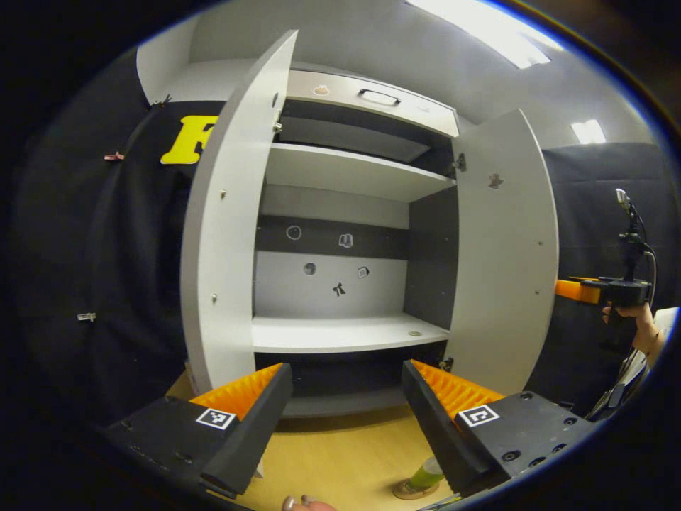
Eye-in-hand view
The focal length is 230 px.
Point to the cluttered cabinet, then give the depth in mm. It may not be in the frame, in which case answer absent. absent
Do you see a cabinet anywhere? yes
